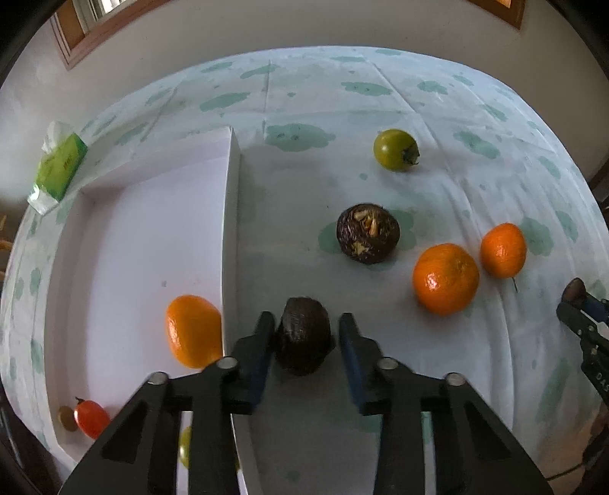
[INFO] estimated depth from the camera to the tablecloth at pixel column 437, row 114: 21.5 cm.
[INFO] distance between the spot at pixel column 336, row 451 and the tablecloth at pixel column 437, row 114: 34.2 cm.
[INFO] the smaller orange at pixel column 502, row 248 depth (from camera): 11.2 cm.
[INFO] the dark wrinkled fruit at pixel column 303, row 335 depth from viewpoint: 10.2 cm.
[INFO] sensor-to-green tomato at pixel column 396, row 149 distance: 15.2 cm.
